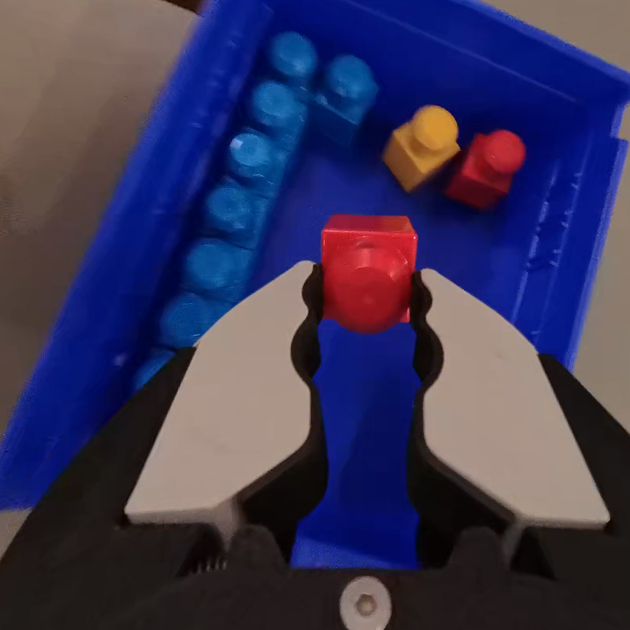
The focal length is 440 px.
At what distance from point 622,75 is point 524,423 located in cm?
22.6

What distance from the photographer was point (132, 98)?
29.7 centimetres

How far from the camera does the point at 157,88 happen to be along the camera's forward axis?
0.30 m

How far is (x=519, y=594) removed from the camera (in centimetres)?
5.0

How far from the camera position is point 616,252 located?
0.994ft

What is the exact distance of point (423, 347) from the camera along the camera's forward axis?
102mm

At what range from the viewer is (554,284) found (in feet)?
0.71

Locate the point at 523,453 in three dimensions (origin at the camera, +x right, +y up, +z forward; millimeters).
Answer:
(35, -23, 70)

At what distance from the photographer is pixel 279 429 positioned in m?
0.08

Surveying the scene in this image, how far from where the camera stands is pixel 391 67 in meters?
0.26

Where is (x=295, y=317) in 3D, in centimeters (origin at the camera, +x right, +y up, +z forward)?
(-0.4, 0.0, 10.5)

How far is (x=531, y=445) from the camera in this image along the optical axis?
0.233 ft

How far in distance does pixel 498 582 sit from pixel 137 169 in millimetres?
193

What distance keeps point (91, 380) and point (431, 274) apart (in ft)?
0.56

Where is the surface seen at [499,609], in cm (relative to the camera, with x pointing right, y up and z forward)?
(2.1, -3.4, 4.9)

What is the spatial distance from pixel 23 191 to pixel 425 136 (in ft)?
0.81
